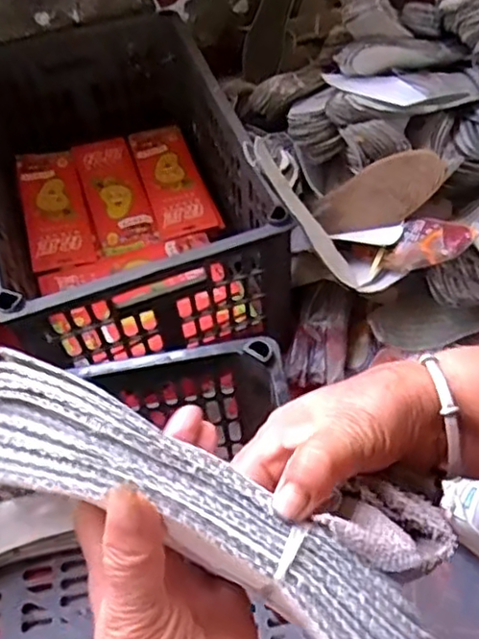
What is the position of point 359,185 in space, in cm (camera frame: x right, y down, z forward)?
(15.8, -17.5, 82.3)

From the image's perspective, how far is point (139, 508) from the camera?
0.785ft

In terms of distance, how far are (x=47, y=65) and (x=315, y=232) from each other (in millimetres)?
562

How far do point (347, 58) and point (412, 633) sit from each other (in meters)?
0.78

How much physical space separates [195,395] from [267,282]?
206 millimetres

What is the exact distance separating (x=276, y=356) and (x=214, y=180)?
499 millimetres

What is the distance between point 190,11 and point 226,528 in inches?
41.56

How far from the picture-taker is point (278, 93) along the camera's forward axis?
895mm

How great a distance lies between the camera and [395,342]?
81.7 cm

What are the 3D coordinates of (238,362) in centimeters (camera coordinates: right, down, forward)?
(0.0, 4.2, 63.9)

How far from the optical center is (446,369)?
31.8 centimetres

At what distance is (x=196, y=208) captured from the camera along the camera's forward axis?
101.6cm

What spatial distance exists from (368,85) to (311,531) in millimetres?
724

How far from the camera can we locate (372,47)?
2.756ft

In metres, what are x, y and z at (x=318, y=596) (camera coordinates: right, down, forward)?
(0.032, 0.109, 0.257)

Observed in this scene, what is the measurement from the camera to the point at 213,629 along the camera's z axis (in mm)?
288

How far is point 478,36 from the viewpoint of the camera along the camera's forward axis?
32.08 inches

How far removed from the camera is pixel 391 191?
2.665ft

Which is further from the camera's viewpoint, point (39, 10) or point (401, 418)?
point (39, 10)

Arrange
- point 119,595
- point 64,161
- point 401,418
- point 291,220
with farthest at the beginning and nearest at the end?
point 64,161
point 291,220
point 401,418
point 119,595

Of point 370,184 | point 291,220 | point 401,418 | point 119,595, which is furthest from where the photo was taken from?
point 370,184

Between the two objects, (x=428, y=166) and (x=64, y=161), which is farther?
(x=64, y=161)
